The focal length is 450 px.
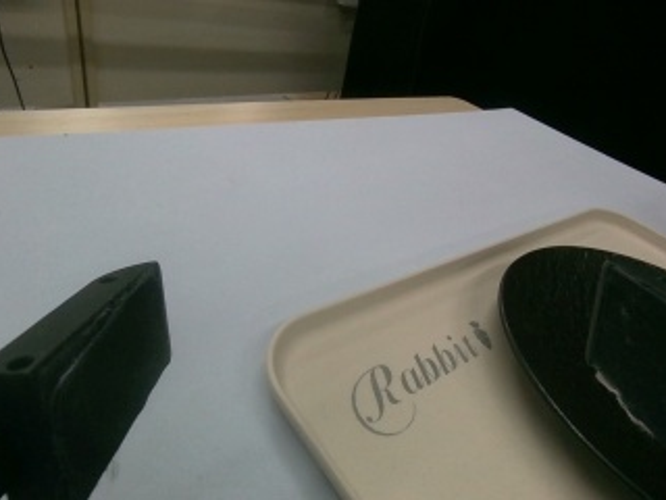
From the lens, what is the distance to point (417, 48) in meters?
1.550

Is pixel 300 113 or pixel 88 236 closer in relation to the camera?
pixel 88 236

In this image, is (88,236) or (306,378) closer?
(306,378)

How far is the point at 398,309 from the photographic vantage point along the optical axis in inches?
9.79

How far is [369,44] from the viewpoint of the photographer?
1502 mm

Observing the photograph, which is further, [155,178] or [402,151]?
[402,151]

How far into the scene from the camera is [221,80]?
5.157ft

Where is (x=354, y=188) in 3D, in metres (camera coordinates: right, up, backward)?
(0.017, 0.049, -0.362)

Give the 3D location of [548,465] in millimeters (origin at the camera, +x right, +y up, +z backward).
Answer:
(92, -92, -191)

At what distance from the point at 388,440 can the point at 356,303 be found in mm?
73

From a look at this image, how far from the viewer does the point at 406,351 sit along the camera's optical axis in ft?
0.737

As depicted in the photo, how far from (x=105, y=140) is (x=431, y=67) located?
1426mm

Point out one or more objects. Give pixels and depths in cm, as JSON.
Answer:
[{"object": "plate", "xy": [556, 313], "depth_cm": 25.8}]

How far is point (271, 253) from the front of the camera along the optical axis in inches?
10.63

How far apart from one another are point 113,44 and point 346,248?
1.307 meters

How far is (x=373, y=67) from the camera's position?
155.4 centimetres

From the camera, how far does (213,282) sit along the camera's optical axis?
23.9 cm

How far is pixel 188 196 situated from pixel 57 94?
48.65 inches
